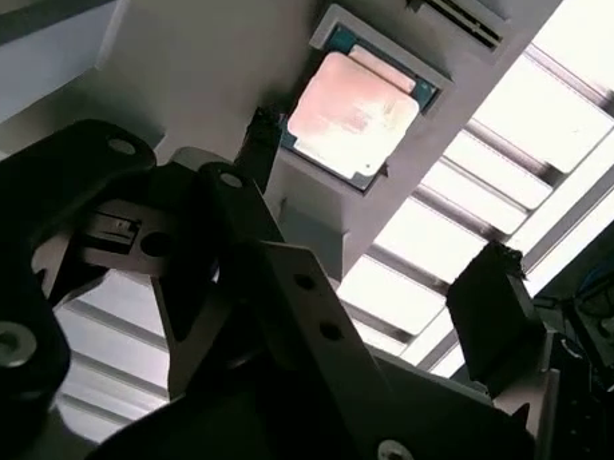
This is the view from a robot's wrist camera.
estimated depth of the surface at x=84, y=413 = 353mm.
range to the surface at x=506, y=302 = 129mm.
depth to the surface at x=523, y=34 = 204mm.
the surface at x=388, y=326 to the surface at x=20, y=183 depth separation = 214mm.
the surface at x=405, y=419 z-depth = 69mm.
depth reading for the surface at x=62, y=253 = 89mm.
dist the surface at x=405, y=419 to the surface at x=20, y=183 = 68mm.
